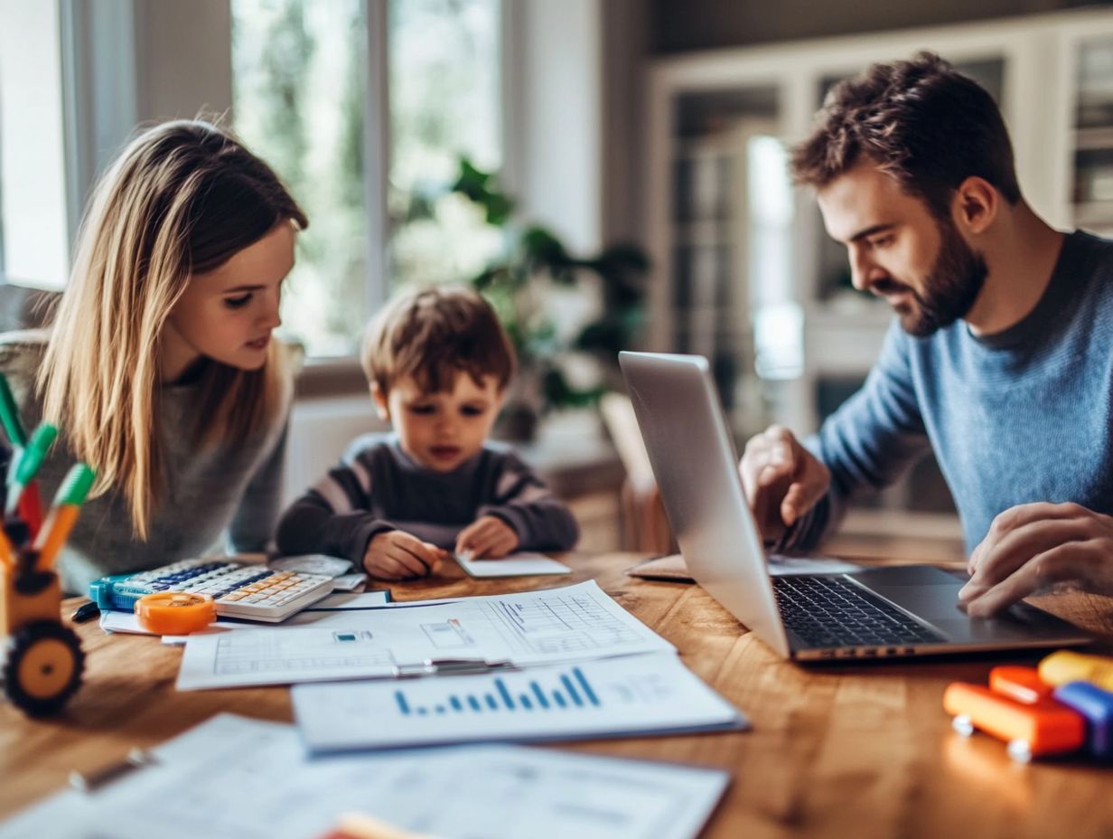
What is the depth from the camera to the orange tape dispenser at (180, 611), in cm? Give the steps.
Edges: (134, 613), (216, 613)
Real span across the line of sight ~ 7.6 cm
Span in the image = 216 - 134 = 82 px
Focal length ~ 1020 px
Depth = focal length * real span / span in the image = 1020 * 7.6 / 82 = 94.5 cm
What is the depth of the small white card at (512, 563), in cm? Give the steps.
Edges: (462, 568), (564, 564)
Real span across the line of sight ~ 12.7 cm
Span in the image = sqrt((564 - 462)**2 + (568 - 564)**2) = 102 px
Depth = focal length * real span / span in the image = 1020 * 12.7 / 102 = 127.0 cm
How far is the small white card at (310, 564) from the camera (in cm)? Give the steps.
Edges: (273, 560), (350, 569)
Real span across the line of sight ~ 9.3 cm
Span in the image = sqrt((350 - 273)**2 + (569 - 560)**2) = 78 px
Depth = focal length * real span / span in the image = 1020 * 9.3 / 78 = 121.6 cm
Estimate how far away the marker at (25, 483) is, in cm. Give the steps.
Edges: (51, 424), (32, 536)
Real span across the line of sight ~ 9.0 cm
Span in the image = sqrt((51 - 32)**2 + (536 - 424)**2) = 114 px
Depth = focal length * real span / span in the image = 1020 * 9.0 / 114 = 80.5 cm
